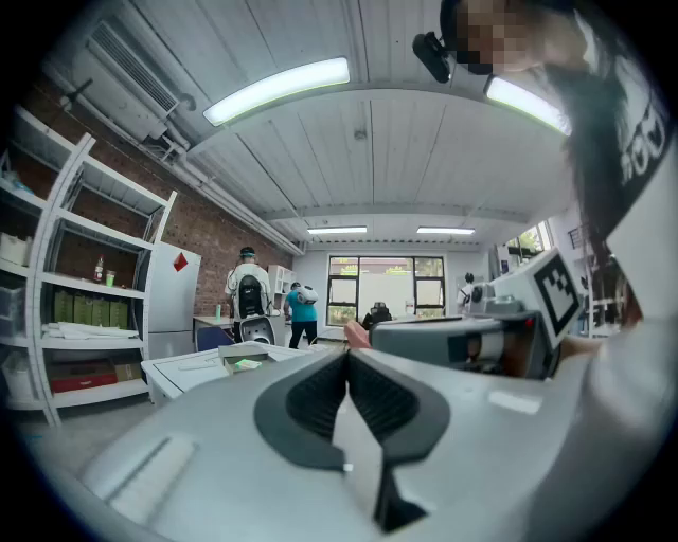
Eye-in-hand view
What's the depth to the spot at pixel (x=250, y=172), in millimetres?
Close to 2032 mm.
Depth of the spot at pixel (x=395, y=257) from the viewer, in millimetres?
Around 4865 mm.
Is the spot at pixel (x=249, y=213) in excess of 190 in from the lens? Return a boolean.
False
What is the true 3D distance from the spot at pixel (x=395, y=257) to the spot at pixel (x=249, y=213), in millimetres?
Estimated: 4113 mm.
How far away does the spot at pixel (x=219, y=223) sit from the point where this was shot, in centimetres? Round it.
It's roughly 233 cm from the lens.
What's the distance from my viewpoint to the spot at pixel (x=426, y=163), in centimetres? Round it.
The spot at pixel (x=426, y=163) sits about 179 cm away.
